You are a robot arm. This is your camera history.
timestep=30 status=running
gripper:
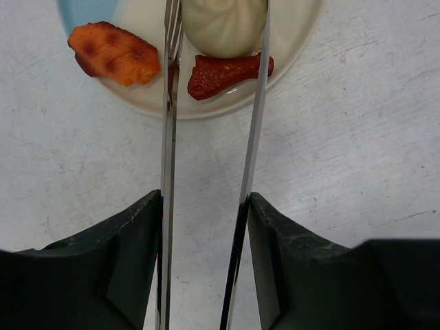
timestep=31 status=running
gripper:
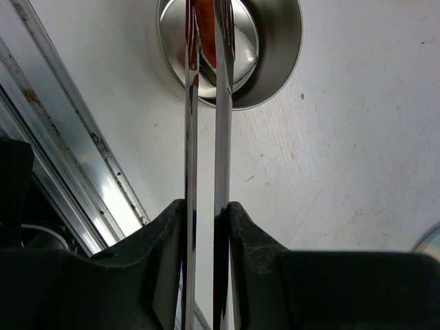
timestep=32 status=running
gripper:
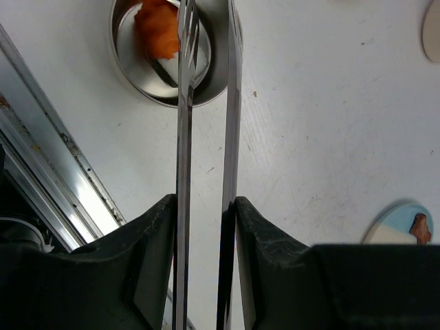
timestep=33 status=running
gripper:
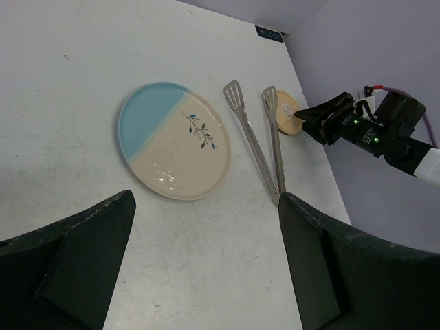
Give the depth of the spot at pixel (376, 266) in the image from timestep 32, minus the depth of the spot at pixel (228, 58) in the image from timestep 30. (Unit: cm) -15.6 centimetres
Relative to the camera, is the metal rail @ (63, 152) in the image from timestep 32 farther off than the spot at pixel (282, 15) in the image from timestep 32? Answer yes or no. no
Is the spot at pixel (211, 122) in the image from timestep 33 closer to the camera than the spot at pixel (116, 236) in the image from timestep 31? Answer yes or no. no
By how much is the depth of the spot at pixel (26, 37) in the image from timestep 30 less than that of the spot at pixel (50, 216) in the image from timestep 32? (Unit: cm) 4.0 centimetres
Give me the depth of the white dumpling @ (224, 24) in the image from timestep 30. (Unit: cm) 16.8 centimetres
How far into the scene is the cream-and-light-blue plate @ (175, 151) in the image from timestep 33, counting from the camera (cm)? 44.2 centimetres
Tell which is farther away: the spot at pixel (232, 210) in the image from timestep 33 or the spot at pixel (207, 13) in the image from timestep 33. the spot at pixel (207, 13) in the image from timestep 33
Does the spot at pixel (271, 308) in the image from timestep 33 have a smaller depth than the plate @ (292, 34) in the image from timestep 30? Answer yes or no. no
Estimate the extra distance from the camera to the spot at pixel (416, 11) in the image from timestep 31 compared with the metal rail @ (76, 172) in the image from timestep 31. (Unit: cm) 7.6 centimetres
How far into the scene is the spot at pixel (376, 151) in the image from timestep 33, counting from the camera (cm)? 52.0 centimetres
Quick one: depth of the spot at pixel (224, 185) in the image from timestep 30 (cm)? 22.7 centimetres
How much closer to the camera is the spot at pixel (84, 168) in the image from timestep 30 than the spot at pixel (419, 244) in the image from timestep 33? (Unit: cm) 38.3 centimetres
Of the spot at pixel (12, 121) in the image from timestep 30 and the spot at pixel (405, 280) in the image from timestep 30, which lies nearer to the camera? the spot at pixel (405, 280) in the image from timestep 30
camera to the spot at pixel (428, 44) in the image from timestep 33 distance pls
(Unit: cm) 56.9 centimetres
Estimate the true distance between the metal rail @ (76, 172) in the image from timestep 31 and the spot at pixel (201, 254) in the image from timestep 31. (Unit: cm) 15.9 centimetres
